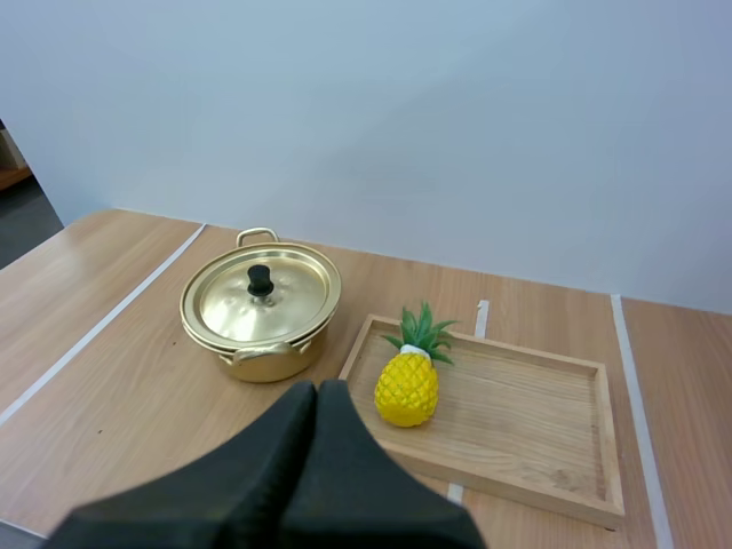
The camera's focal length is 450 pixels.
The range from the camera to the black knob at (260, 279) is 45.4 cm.
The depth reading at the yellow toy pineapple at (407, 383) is 39.2 cm.
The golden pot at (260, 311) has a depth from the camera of 45.1 cm.
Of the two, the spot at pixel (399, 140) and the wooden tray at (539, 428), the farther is the spot at pixel (399, 140).
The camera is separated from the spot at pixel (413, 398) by 38.6 cm.
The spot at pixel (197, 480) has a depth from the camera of 6.1 cm.
